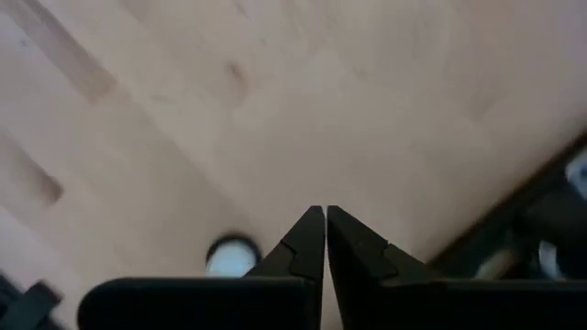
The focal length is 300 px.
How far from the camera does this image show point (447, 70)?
24.1 centimetres

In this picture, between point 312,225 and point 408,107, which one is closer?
point 312,225

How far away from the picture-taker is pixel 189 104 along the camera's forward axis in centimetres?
23.5

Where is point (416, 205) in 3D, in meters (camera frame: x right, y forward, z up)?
(0.105, 0.254, -0.034)

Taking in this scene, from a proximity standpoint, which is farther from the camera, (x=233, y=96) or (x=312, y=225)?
(x=233, y=96)

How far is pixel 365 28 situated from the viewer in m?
0.234

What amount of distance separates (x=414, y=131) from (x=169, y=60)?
0.671 ft

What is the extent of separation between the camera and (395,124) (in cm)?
24.4

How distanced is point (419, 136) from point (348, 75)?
77mm

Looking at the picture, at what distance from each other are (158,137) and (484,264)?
0.289 m

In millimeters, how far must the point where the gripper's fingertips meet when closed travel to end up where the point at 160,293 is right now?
79

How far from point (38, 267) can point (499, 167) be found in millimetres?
399

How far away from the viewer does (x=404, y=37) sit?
0.236 meters

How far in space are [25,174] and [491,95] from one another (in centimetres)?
38.5

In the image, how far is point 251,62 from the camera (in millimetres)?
233

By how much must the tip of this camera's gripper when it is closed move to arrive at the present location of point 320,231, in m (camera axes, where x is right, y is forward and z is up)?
(-0.003, -0.027, 0.000)

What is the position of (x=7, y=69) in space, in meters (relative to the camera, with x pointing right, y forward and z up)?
(-0.220, 0.226, 0.074)

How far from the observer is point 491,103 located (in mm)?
246

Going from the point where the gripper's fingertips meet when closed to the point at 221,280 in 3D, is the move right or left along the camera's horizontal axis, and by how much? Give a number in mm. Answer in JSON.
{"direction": "left", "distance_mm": 19}

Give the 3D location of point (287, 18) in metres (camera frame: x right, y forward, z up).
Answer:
(-0.005, 0.231, 0.115)

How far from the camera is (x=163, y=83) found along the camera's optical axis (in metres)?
0.232

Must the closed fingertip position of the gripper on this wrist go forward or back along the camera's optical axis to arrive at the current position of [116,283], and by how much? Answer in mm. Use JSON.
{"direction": "back", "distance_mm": 74}

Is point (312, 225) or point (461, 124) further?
point (461, 124)

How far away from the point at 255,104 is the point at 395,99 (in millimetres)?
114

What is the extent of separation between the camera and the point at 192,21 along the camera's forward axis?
0.228m
